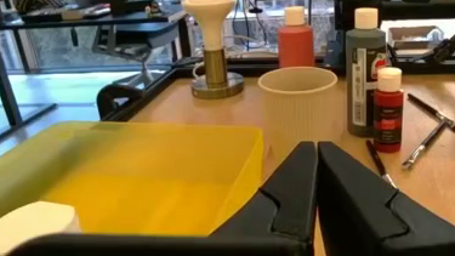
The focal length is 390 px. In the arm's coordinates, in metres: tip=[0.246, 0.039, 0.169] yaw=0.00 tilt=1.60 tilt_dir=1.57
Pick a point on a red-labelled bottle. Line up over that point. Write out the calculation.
Red-labelled bottle: pixel (387, 96)
Spot straight below the gripper: below the picture
Error right in the picture ~ 0.110 m
Error up in the picture ~ 0.326 m
Picture right, in the arm's axes = (cos(yaw), sin(yaw)) = (cos(0.00), sin(0.00)) = (1.000, 0.000)
Picture up, in the arm's axes = (-sin(yaw), cos(yaw)) = (0.000, 1.000)
Move = error right * picture right + error up * picture up = 0.110 * (1.000, 0.000) + 0.326 * (0.000, 1.000) = (0.110, 0.326) m
New position = tip + move = (0.246, 0.039) + (0.110, 0.326) = (0.356, 0.365) m
Distance to move = sqrt(0.110**2 + 0.326**2) = 0.344 m
Lined up before the move (within 0.02 m)? 0.344 >= 0.02, so no
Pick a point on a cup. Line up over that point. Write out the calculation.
Cup: pixel (303, 117)
Spot straight below the gripper: below the picture
Error right in the picture ~ 0.011 m
Error up in the picture ~ 0.268 m
Picture right, in the arm's axes = (cos(yaw), sin(yaw)) = (cos(0.00), sin(0.00)) = (1.000, 0.000)
Picture up, in the arm's axes = (-sin(yaw), cos(yaw)) = (0.000, 1.000)
Move = error right * picture right + error up * picture up = 0.011 * (1.000, 0.000) + 0.268 * (0.000, 1.000) = (0.011, 0.268) m
New position = tip + move = (0.246, 0.039) + (0.011, 0.268) = (0.257, 0.307) m
Distance to move = sqrt(0.011**2 + 0.268**2) = 0.268 m
Lined up before the move (within 0.02 m)? 0.268 >= 0.02, so no
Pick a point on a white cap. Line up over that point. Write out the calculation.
White cap: pixel (365, 13)
Spot straight below the gripper: below the picture
Error right in the picture ~ 0.095 m
Error up in the picture ~ 0.381 m
Picture right, in the arm's axes = (cos(yaw), sin(yaw)) = (cos(0.00), sin(0.00)) = (1.000, 0.000)
Picture up, in the arm's axes = (-sin(yaw), cos(yaw)) = (0.000, 1.000)
Move = error right * picture right + error up * picture up = 0.095 * (1.000, 0.000) + 0.381 * (0.000, 1.000) = (0.095, 0.381) m
New position = tip + move = (0.246, 0.039) + (0.095, 0.381) = (0.341, 0.420) m
Distance to move = sqrt(0.095**2 + 0.381**2) = 0.393 m
Lined up before the move (within 0.02 m)? 0.393 >= 0.02, so no
